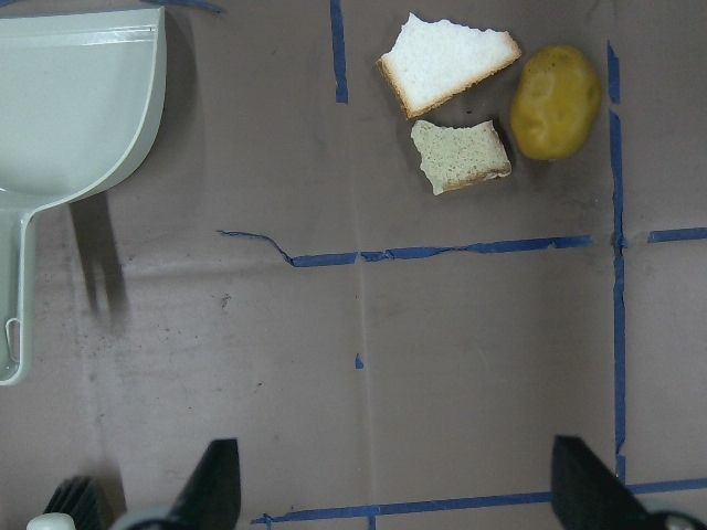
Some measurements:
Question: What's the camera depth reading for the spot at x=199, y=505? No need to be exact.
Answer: That's 112 millimeters.

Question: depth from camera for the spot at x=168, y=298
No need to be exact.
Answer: Its depth is about 461 millimeters.

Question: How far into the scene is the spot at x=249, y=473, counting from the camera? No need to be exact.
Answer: 480 millimeters.

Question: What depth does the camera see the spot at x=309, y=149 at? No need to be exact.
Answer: Roughly 449 millimeters from the viewpoint.

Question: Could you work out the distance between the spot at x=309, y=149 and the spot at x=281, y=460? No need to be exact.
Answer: About 287 millimeters, straight-line.

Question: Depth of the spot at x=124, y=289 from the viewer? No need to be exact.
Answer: About 459 millimeters.

